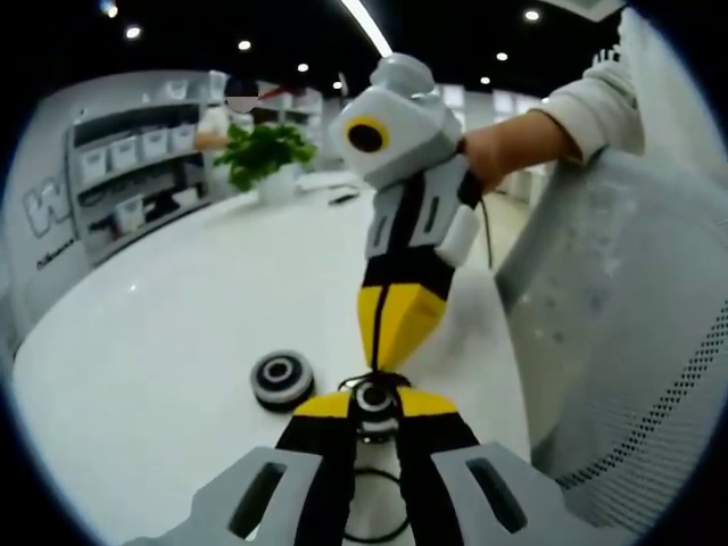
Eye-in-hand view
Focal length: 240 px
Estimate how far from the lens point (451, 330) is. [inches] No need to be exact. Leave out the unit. 8
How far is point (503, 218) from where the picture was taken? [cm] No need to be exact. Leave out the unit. 284
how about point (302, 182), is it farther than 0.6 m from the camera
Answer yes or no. Yes.
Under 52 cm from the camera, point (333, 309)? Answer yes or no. Yes.
